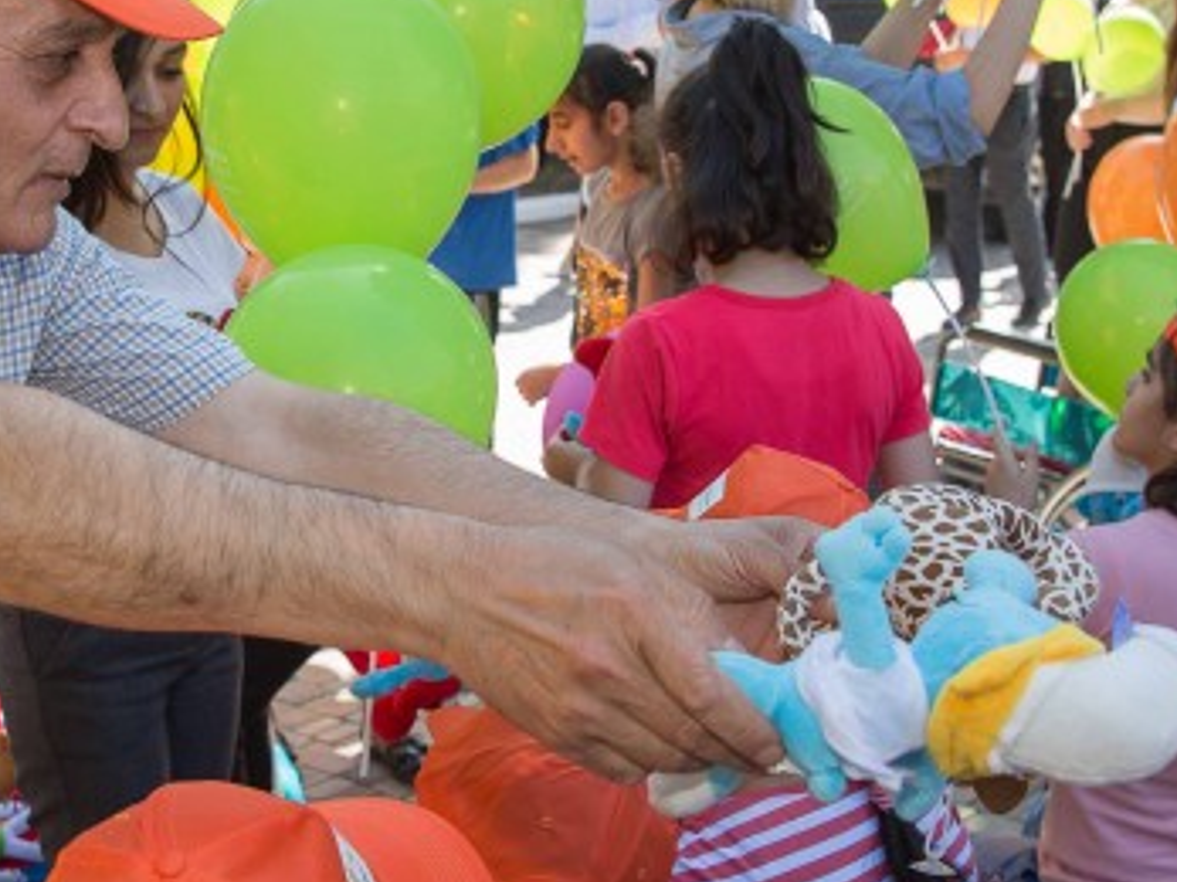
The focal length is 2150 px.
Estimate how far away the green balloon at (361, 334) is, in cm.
307.8
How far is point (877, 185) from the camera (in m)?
3.783
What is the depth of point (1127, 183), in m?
5.223
